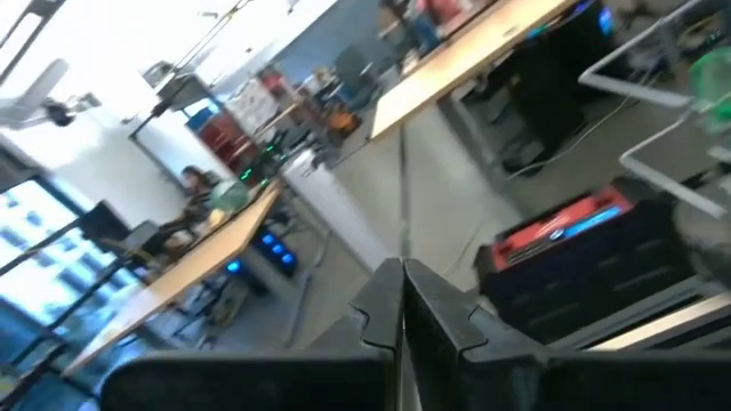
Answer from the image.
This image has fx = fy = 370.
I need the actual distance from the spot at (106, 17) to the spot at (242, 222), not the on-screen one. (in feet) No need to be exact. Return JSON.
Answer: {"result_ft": 11}
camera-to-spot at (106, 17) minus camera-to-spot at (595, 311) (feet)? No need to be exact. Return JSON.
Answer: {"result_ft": 10}
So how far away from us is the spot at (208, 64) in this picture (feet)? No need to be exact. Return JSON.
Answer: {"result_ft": 14}
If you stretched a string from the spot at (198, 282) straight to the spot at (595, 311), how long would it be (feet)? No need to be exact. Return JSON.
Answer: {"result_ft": 7}
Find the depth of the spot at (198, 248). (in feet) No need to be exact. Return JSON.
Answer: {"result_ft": 10}
